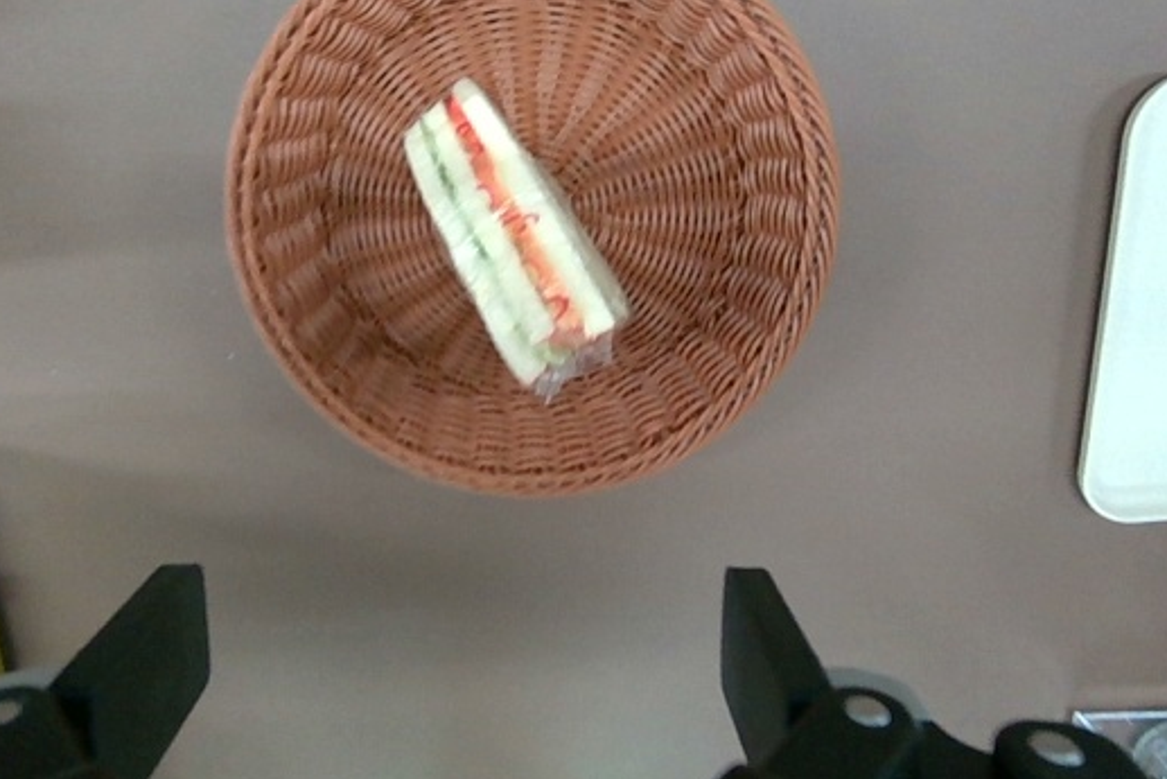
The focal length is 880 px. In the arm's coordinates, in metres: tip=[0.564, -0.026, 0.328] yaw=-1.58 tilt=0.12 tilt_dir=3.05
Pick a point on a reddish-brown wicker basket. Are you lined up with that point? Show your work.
Reddish-brown wicker basket: at (644, 71)
Where the gripper would land: (509, 277)
Gap right in the image ≈ 0.065 m
Gap up in the image ≈ 0.082 m
Image right, in the arm's axes = (cos(yaw), sin(yaw)) = (cos(-1.58), sin(-1.58)) = (-0.009, -1.000)
Image up, in the arm's axes = (-sin(yaw), cos(yaw)) = (1.000, -0.009)
Move = gap right × image right + gap up × image up = 0.065 × (-0.009, -1.000) + 0.082 × (1.000, -0.009) = (0.081, -0.066) m
Goal = tip + move = (0.564, -0.026) + (0.081, -0.066) = (0.645, -0.092) m
Length of the move = √(0.081² + (-0.066)²) = 0.104 m
Lined up (within 0.02 m)? 0.104 ≥ 0.02, so no
